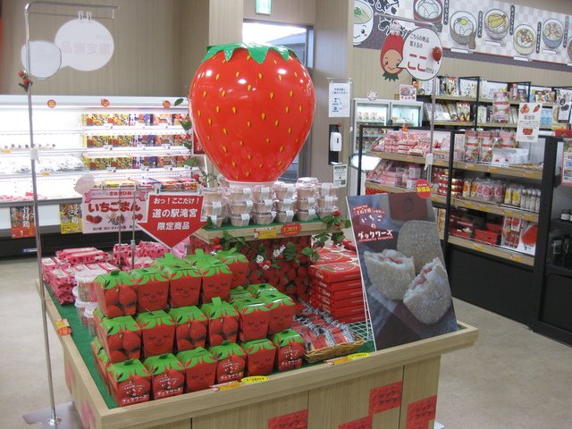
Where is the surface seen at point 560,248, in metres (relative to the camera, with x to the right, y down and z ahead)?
(2.28, 0.29, 4.63)

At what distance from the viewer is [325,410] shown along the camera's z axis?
2221 mm

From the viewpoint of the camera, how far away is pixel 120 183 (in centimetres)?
646

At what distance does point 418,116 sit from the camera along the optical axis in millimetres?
10211

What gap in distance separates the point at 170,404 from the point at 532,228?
3995 mm

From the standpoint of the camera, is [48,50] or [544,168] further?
[544,168]

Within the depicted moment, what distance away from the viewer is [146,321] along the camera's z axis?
6.14ft

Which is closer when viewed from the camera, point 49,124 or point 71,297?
point 71,297

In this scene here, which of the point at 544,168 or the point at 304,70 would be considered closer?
the point at 304,70

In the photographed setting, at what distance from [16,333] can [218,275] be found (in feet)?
10.2

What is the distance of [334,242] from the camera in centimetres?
285

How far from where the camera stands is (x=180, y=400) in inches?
70.4

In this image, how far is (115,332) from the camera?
1.81 m

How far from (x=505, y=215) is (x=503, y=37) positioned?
8.37 metres

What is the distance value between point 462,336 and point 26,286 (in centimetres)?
457

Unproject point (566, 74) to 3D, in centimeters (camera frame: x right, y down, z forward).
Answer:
(673, -336, 1341)

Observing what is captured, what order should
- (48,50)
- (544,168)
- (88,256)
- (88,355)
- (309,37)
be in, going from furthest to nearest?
(309,37) > (544,168) > (88,256) > (48,50) > (88,355)

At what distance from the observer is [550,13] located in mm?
12805

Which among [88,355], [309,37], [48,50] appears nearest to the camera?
[88,355]

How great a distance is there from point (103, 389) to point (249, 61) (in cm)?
134

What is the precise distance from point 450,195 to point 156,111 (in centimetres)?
396

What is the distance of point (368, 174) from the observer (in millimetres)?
6703

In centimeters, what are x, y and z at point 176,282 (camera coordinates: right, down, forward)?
(-39, 25, 201)
